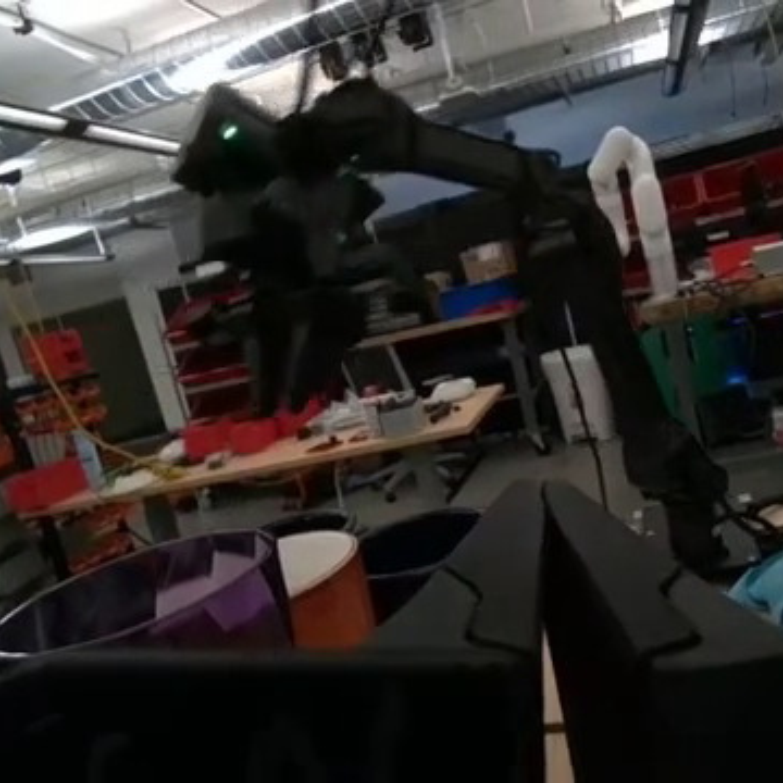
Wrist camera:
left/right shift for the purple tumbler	Left by 10.8 centimeters.
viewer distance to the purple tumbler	21.3 centimeters.
